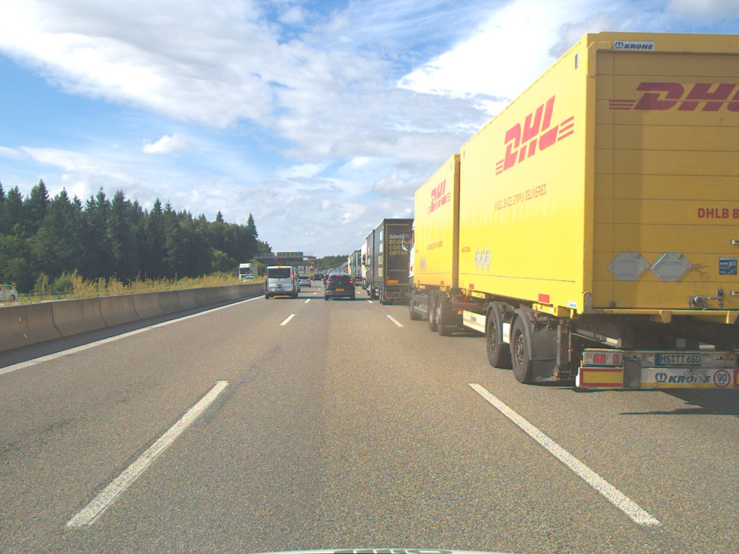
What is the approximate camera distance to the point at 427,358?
1372 centimetres

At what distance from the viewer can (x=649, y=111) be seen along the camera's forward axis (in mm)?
8058

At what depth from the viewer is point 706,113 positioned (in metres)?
8.12

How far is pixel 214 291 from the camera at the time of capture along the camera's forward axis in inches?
1592

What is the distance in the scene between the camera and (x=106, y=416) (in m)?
7.86

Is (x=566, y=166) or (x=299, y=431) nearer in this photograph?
(x=299, y=431)

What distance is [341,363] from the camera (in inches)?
500

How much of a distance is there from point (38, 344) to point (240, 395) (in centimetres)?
806

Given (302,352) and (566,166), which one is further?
(302,352)

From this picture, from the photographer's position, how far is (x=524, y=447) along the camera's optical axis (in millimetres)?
6744

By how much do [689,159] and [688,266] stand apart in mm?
1109

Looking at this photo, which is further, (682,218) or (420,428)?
(682,218)

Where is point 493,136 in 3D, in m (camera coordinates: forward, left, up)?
(12.82, -2.13, 2.29)

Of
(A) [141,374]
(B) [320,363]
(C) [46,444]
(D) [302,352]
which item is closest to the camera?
(C) [46,444]

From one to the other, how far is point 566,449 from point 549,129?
170 inches

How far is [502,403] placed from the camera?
29.7 ft

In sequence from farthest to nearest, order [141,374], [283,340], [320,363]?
[283,340]
[320,363]
[141,374]

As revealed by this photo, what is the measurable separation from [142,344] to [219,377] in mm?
5531

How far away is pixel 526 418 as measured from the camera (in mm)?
8149

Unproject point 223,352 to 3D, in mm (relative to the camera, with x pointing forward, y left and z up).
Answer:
(14305, 2801, -1385)

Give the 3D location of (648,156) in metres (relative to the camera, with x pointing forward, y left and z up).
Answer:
(8.08, -3.00, 1.23)

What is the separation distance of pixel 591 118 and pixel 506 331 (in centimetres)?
481

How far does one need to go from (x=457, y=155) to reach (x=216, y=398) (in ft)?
31.0
